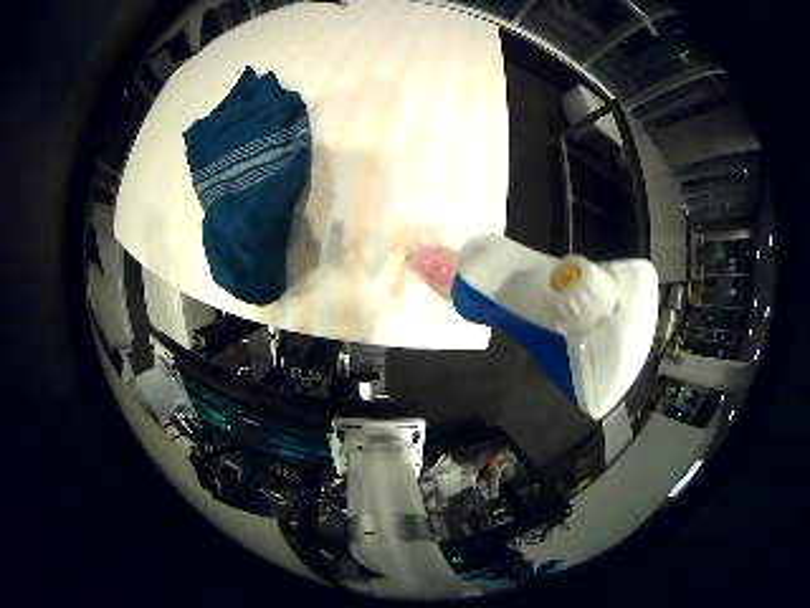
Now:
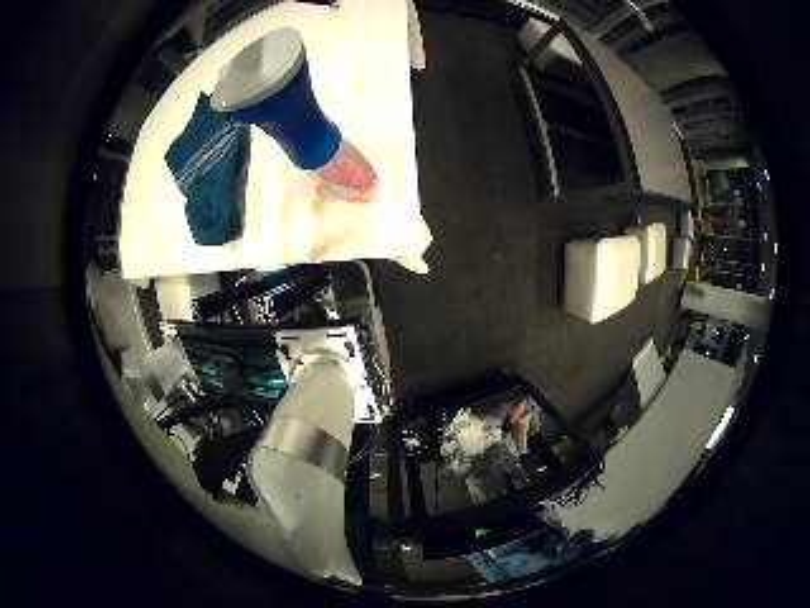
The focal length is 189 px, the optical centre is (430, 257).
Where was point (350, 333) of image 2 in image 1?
[421, 425]
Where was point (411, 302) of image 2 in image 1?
hidden
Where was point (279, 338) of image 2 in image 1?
[338, 425]
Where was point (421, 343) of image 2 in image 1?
[413, 386]
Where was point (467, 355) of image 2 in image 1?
[454, 403]
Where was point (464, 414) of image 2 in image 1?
[446, 459]
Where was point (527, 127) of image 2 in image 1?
[554, 192]
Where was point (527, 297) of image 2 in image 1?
[521, 356]
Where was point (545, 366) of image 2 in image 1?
[523, 419]
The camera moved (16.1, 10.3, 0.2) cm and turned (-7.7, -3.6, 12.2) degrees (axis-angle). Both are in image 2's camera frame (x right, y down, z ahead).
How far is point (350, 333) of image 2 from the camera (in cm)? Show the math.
Same point in image 1: (421, 425)
Lens distortion: too large to triangulate
Depth ~ 24.4 cm
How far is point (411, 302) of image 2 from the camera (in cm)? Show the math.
Same point in image 1: hidden, so can't triangulate
Depth ~ 100.3 cm
